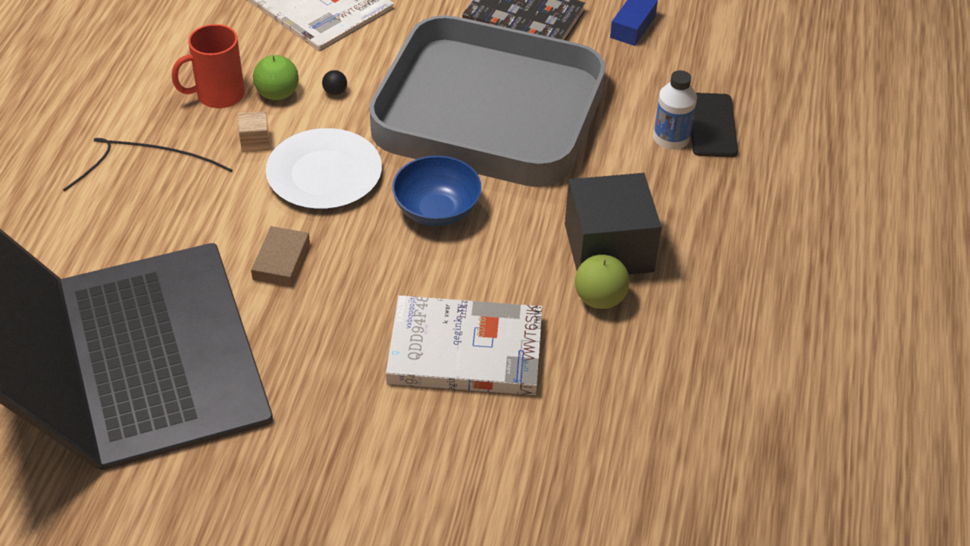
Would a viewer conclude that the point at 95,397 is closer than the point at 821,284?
Yes

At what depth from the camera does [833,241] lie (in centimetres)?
203.5

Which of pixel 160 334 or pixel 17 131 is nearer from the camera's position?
pixel 160 334

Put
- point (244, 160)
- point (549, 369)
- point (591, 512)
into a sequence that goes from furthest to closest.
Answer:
point (244, 160) → point (549, 369) → point (591, 512)

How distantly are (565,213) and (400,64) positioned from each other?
401mm

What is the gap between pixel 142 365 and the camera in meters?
1.841

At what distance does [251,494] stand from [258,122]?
24.91 inches

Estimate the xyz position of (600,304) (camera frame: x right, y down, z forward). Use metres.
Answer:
(0.156, 0.042, 1.906)

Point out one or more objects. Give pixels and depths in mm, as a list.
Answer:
- phone (714, 126): 2183 mm
- book (529, 15): 2341 mm

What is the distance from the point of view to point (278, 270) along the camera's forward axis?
1.945 meters

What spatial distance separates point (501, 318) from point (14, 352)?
62.1 centimetres

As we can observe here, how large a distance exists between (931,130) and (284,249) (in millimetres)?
1020

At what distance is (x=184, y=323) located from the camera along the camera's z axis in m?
1.891

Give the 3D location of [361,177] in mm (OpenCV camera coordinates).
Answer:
(-183, -142, 2091)

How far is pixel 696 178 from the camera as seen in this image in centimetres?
211.6

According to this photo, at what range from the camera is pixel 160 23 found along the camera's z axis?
2335 millimetres

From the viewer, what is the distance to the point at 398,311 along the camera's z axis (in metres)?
1.899

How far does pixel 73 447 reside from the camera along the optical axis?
169.3cm
